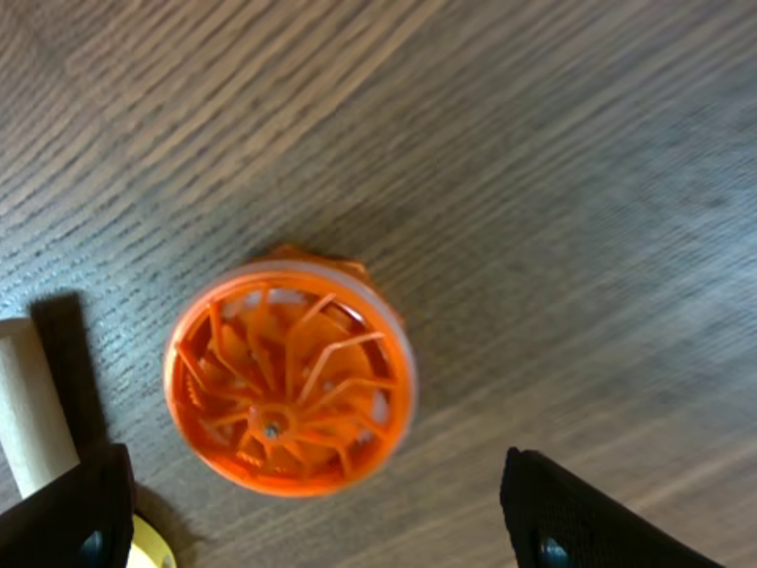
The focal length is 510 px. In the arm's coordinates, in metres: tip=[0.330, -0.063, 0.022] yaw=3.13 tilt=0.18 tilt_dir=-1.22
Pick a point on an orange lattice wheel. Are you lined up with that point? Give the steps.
Orange lattice wheel: at (292, 368)
Going straight down, the gripper lands at: (332, 447)
Offset right in the image ≈ -0.008 m
Offset up in the image ≈ 0.017 m
Image right, in the arm's axes = (cos(yaw), sin(yaw)) = (cos(3.13), sin(3.13)) = (-1.000, 0.012)
Image up, in the arm's axes = (-sin(yaw), cos(yaw)) = (-0.012, -1.000)
Move = offset right * image right + offset up * image up = -0.008 * (-1.000, 0.012) + 0.017 * (-0.012, -1.000) = (0.008, -0.017) m
New position = tip + move = (0.330, -0.063) + (0.008, -0.017) = (0.338, -0.080) m
Distance to move = sqrt(0.008^2 + (-0.017)^2) = 0.019 m
Lined up (within 0.02 m)? 0.019 < 0.02, so yes
